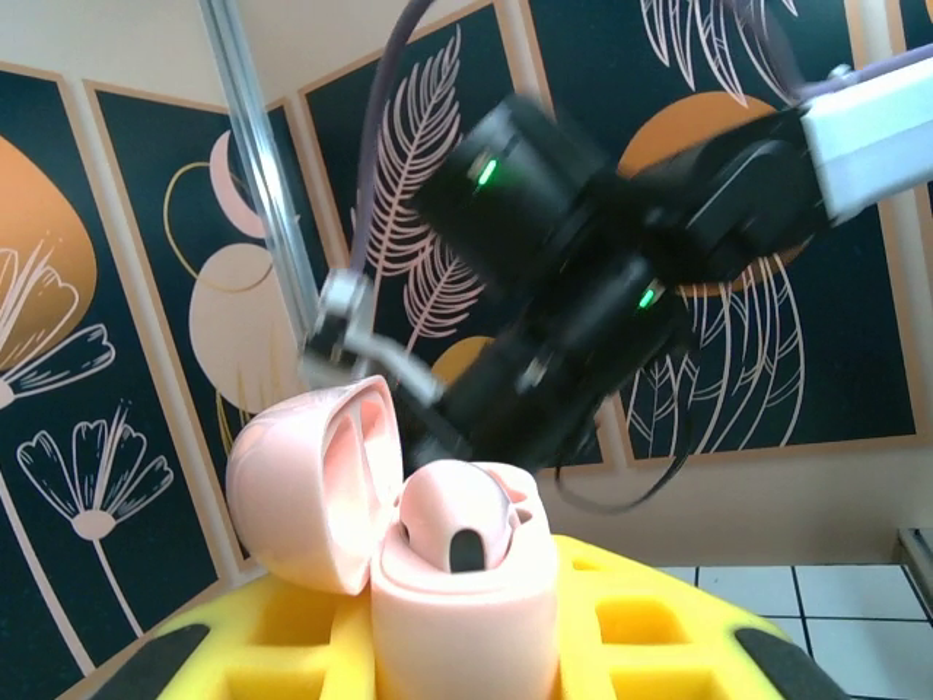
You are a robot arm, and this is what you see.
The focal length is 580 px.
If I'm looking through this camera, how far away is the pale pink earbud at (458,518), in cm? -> 6.3 cm
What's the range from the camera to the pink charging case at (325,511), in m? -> 0.063 m
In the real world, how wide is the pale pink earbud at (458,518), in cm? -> 1.4 cm
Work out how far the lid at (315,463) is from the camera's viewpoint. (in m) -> 0.063 m
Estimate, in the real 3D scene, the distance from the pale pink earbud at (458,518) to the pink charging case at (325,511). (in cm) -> 1.5 cm
